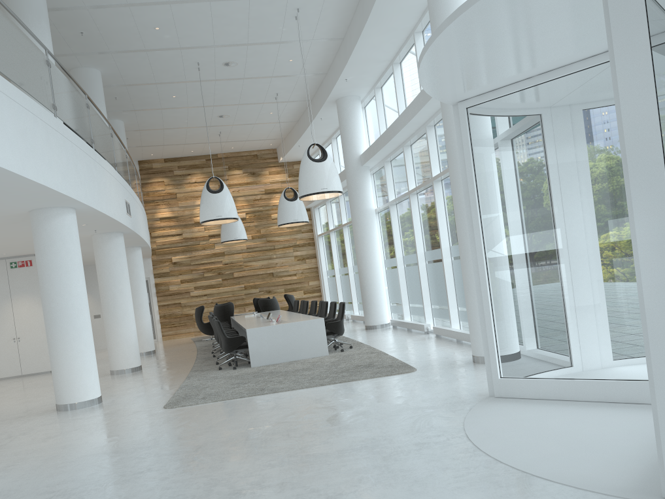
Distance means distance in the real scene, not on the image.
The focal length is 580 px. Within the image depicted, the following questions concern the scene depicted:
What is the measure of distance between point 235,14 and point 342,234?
975 centimetres

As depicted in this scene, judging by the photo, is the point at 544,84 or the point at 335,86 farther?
the point at 335,86

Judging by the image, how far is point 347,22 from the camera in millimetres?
12395

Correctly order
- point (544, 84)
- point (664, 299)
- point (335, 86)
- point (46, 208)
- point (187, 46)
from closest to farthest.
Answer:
point (664, 299)
point (544, 84)
point (46, 208)
point (187, 46)
point (335, 86)

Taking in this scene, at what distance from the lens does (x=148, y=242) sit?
54.0 ft

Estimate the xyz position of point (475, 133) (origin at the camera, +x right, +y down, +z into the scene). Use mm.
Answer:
(1482, -1192, 6097)

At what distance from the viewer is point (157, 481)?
4678 mm

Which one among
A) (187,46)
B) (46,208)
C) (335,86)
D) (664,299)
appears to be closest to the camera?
(664,299)

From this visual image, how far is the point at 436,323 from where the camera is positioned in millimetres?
12845

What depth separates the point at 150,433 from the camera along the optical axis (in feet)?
21.2

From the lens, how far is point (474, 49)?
4.71m

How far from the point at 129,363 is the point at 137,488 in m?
8.52

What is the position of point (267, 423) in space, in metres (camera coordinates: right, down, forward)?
(-0.71, 1.89, 6.20)

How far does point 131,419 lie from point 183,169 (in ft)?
51.5

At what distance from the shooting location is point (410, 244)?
46.0 feet

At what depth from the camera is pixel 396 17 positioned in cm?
1118

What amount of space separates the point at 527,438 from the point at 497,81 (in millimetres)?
3291

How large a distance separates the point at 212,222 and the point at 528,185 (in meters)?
8.74

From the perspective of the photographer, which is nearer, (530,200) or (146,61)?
(530,200)

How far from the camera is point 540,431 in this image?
4.67 metres

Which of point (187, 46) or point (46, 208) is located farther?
point (187, 46)

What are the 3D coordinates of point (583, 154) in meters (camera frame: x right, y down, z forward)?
(2.30, -0.86, 5.39)

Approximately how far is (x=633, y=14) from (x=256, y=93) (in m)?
13.7
